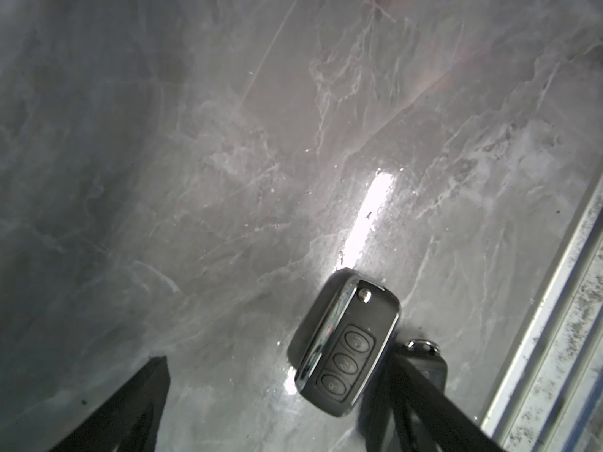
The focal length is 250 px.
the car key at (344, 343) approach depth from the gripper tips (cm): 2.8
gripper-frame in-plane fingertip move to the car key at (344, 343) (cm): right 3.1, down 2.0
